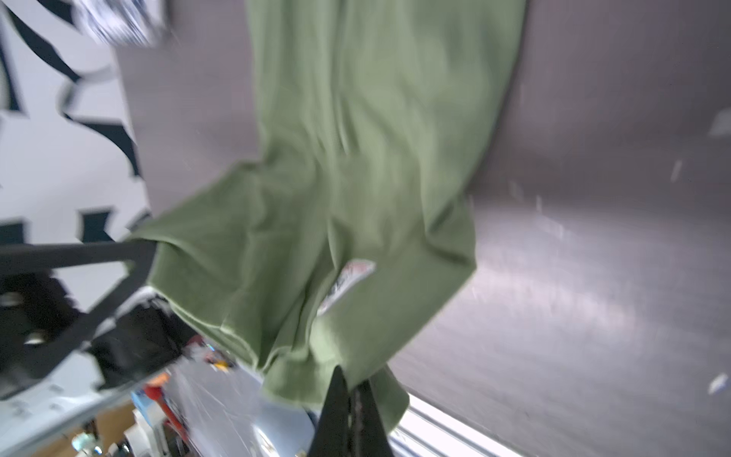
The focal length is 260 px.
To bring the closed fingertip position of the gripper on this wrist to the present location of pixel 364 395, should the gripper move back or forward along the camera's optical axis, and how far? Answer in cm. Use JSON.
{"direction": "back", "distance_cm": 1.9}

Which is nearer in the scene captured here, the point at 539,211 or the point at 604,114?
the point at 604,114

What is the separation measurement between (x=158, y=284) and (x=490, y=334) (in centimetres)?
22.3

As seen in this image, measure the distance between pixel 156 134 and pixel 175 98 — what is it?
12.2 cm

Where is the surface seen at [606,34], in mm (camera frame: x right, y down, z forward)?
(120, -86, 121)

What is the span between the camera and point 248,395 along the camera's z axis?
47.3 centimetres

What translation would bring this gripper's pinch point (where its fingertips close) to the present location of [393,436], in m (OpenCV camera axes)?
(0.044, 0.154, 0.174)

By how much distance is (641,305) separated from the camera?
0.134 m

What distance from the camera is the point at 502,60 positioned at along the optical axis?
0.462 feet

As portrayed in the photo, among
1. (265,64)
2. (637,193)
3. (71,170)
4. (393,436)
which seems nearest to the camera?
(637,193)

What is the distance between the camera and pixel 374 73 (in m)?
0.176

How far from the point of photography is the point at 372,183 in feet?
0.629

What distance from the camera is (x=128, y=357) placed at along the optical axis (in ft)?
1.043

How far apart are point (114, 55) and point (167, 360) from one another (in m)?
0.564

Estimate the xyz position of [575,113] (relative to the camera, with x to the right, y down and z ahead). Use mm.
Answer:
(116, -57, 133)

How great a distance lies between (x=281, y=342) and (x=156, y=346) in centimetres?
28.6

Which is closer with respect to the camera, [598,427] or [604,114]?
[604,114]

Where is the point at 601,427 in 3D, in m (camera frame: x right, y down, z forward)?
(0.154, 0.114, 0.158)

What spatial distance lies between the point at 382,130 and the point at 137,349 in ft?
1.271

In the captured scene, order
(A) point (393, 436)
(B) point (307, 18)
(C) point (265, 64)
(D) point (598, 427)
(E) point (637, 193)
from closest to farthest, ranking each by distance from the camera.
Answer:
(E) point (637, 193) → (D) point (598, 427) → (B) point (307, 18) → (C) point (265, 64) → (A) point (393, 436)

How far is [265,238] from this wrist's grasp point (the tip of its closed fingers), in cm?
12.1

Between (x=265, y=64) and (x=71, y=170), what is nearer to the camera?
(x=265, y=64)

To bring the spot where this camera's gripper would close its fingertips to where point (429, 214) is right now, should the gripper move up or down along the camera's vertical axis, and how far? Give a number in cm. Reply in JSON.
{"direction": "up", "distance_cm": 5.9}

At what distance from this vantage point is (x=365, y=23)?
173mm

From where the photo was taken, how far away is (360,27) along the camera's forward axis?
17.6cm

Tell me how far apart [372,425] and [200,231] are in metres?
0.156

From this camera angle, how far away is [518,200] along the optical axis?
157mm
